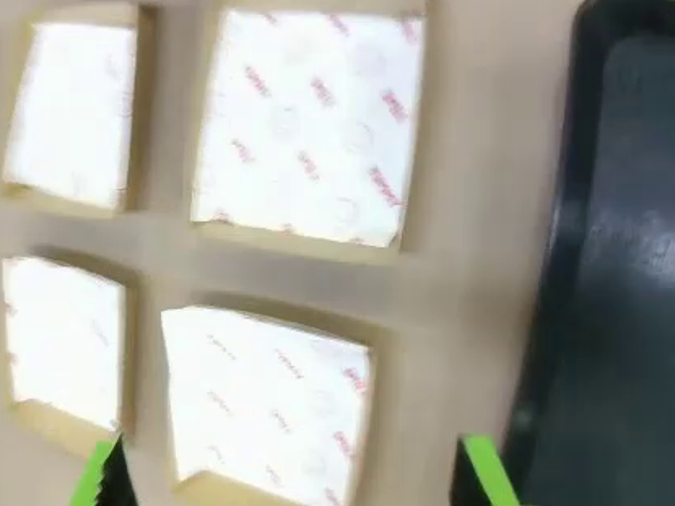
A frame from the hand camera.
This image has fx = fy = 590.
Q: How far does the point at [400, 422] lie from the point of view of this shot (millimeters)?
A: 340 millimeters
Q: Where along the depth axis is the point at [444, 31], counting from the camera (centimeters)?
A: 30.5 centimeters
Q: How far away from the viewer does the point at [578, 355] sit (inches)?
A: 11.6 inches
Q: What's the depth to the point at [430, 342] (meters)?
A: 0.329 meters
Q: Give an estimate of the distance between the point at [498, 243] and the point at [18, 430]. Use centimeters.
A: 44.5 centimeters
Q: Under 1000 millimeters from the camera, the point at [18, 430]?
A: yes
